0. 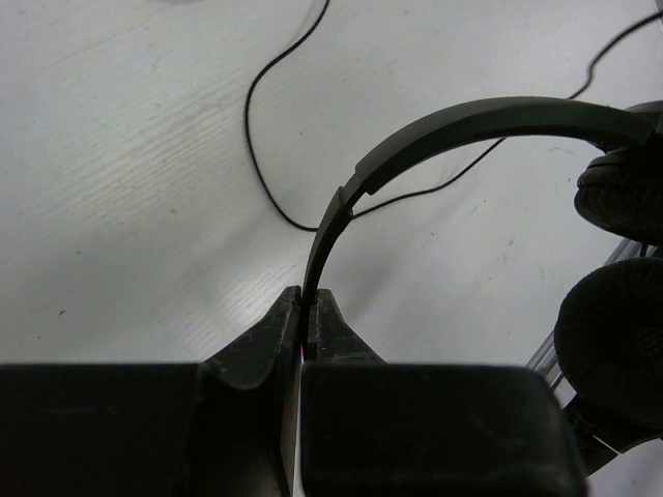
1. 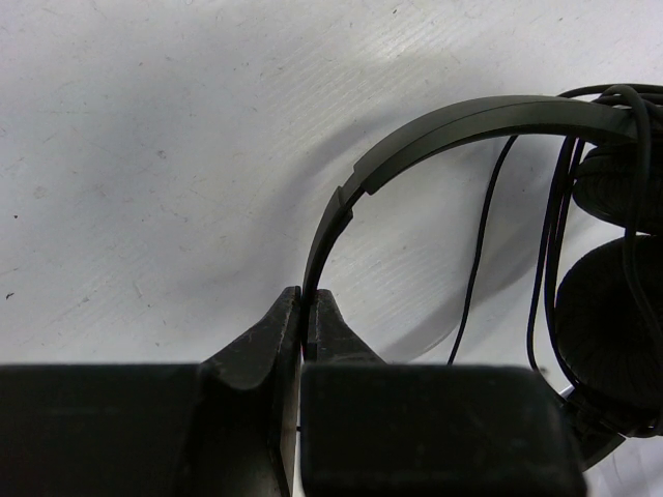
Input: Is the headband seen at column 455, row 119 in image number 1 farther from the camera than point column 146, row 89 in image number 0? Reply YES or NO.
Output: NO
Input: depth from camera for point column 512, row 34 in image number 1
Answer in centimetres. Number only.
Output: 15.7
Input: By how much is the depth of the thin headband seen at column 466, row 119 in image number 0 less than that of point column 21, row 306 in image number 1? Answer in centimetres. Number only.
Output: 4.5
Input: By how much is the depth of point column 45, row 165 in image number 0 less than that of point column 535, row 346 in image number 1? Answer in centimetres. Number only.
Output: 6.0
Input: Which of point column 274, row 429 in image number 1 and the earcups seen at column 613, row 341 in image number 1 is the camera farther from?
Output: earcups seen at column 613, row 341 in image number 1
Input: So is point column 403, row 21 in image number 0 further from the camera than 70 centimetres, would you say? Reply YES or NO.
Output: NO
